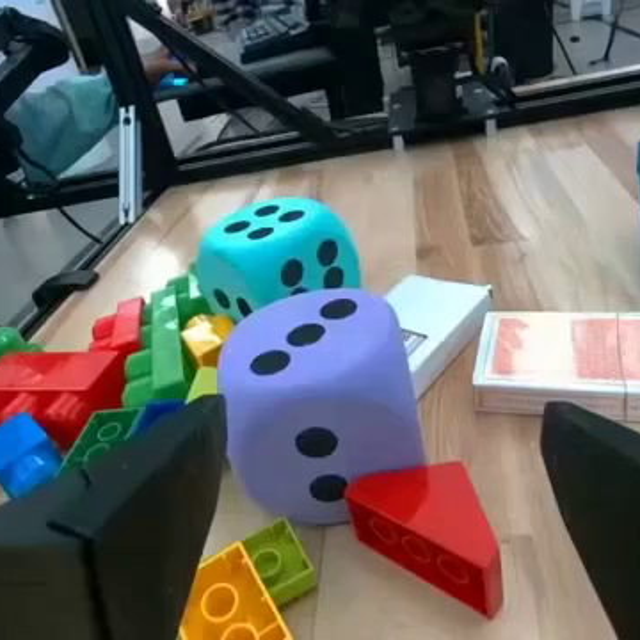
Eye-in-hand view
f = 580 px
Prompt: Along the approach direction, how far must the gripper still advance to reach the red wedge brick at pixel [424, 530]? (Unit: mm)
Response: Approx. 75 mm

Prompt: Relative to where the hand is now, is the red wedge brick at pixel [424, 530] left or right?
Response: Right

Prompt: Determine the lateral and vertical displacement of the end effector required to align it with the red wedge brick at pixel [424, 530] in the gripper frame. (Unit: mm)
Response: Right: 24 mm / down: 90 mm

